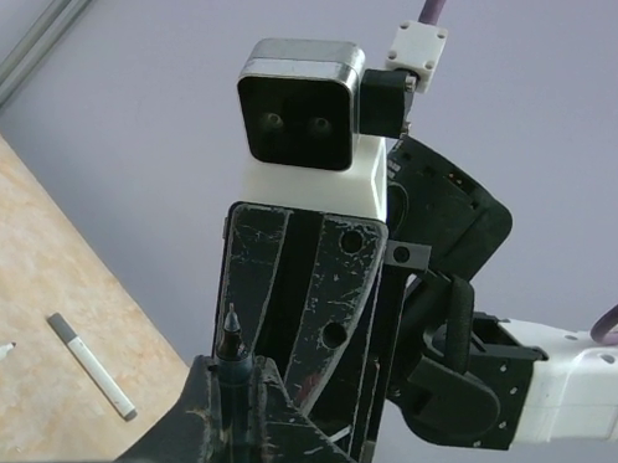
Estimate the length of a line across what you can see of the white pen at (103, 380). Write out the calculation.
Physical span ≈ 12.2 cm
Endpoints: (53, 316), (133, 418)
Span in the image = sqrt((133 - 53)^2 + (418 - 316)^2) = 130 px
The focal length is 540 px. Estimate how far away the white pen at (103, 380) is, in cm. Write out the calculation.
Distance from the camera = focal length * physical span / span in the image = 540 * 12.2 / 130 = 50.7 cm
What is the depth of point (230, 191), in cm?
71.8
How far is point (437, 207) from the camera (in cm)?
25.4
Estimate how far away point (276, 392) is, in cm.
11.1
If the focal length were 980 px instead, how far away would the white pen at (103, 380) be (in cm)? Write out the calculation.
Distance from the camera = focal length * physical span / span in the image = 980 * 12.2 / 130 = 92.0 cm
